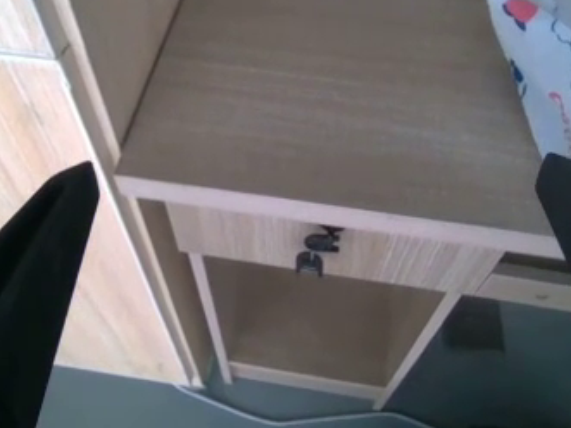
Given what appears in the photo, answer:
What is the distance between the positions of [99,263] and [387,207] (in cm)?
33.4

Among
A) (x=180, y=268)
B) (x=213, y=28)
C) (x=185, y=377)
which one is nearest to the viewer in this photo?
(x=213, y=28)

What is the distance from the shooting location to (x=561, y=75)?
0.41 m

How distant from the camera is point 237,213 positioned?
480mm

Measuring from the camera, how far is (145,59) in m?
0.48

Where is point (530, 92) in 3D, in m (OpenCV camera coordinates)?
(0.191, -0.094, 0.446)

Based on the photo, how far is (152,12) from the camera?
1.575 ft

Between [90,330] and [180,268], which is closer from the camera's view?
[180,268]

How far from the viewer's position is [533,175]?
1.482 ft

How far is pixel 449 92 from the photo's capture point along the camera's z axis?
496 millimetres

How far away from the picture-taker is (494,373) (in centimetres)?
109.8

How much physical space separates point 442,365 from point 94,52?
0.93 metres

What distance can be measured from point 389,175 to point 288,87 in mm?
121

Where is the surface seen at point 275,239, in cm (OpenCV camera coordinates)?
(-0.9, 2.3, 50.1)

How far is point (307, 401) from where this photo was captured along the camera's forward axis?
1056 mm

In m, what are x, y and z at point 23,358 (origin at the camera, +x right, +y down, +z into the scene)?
(-0.044, 0.024, 0.093)

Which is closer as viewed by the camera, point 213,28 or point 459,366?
point 213,28

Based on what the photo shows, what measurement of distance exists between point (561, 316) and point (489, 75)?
828 millimetres

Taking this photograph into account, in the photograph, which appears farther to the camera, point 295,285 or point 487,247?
point 295,285

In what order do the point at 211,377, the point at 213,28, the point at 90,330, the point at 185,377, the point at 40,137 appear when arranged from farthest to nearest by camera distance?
1. the point at 211,377
2. the point at 185,377
3. the point at 90,330
4. the point at 213,28
5. the point at 40,137

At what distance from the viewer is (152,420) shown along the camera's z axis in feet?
3.37

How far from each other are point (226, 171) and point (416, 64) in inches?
8.09

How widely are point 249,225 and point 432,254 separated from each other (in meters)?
0.16
